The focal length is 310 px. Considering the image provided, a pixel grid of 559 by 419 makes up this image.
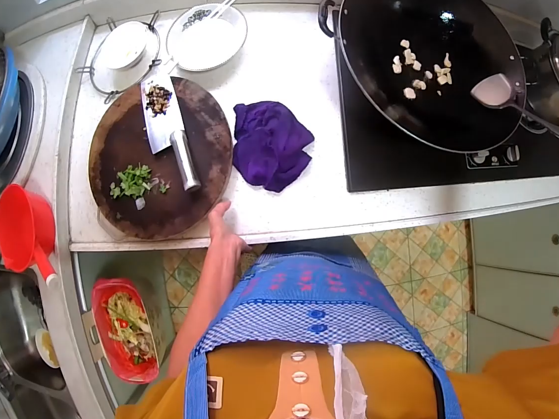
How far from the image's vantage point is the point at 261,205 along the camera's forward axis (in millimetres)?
605

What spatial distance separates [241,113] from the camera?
595mm

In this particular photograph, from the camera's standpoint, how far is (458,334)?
1.354 metres

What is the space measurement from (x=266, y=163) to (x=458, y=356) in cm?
153.5

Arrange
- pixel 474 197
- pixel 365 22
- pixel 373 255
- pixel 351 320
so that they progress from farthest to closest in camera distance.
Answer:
pixel 373 255, pixel 474 197, pixel 365 22, pixel 351 320

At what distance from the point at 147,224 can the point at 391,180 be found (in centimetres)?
50.6

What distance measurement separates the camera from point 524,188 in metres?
0.622

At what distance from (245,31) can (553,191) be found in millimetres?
950

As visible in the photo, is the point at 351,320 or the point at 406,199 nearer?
the point at 351,320

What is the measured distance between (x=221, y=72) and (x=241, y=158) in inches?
7.99

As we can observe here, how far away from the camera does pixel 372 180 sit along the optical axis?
60.5 cm

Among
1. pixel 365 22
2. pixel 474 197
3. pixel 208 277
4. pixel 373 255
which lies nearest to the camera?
pixel 208 277

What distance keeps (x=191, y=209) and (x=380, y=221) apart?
0.379 m

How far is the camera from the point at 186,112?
0.566m

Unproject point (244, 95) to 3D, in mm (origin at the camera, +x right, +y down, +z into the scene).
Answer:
(-83, -236, 612)

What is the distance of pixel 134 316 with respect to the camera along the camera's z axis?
2.260 ft

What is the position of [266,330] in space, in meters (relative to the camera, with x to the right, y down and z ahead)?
(-0.016, 0.106, 0.256)

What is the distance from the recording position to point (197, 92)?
1.876ft

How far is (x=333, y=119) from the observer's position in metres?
0.617

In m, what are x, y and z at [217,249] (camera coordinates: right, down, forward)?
(-0.101, 0.063, 0.481)

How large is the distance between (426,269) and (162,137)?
1.315 meters

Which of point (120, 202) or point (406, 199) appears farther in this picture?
point (406, 199)

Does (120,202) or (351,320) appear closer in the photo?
(351,320)
